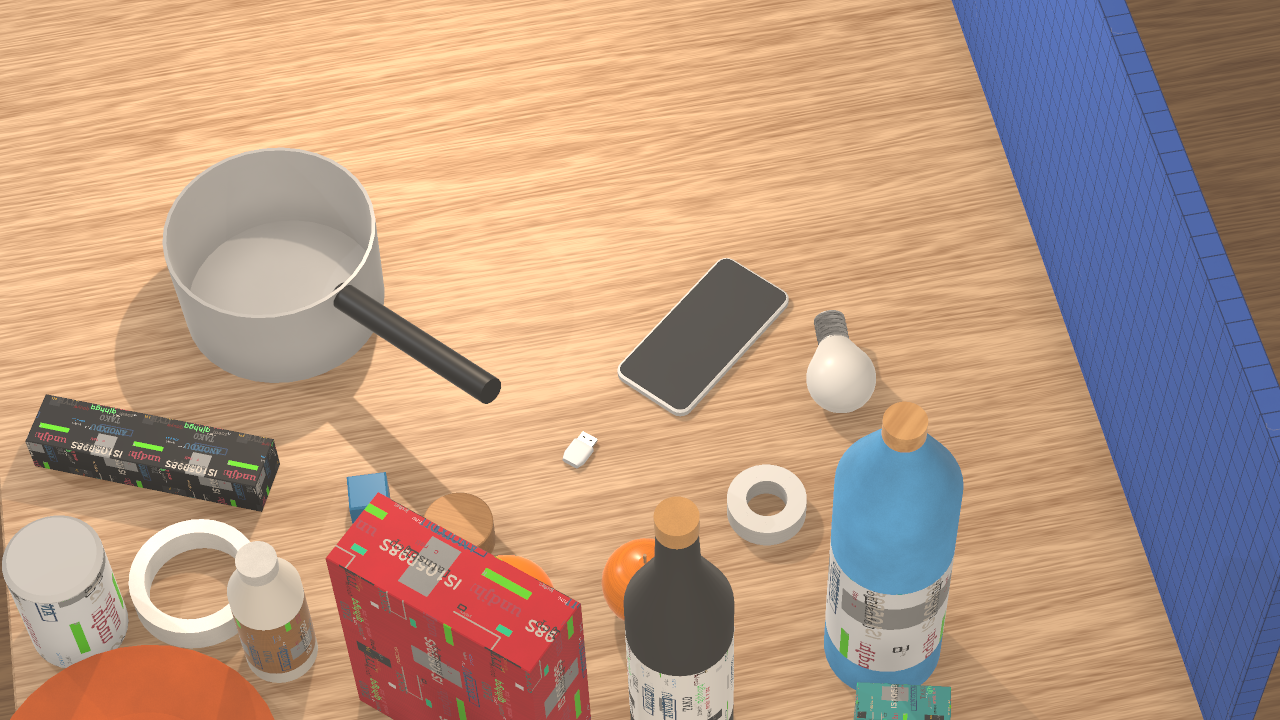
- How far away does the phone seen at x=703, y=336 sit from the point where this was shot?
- 2.19 m
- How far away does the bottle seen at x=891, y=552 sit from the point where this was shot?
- 1.84 m
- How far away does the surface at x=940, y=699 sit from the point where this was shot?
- 1.91 m
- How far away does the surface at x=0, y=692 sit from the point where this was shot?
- 3.09 m
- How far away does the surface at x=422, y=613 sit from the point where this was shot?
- 1.82 m
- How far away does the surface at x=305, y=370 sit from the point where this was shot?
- 2.17 m
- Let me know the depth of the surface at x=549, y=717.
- 1.87 m
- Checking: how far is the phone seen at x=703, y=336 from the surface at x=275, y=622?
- 0.44 m
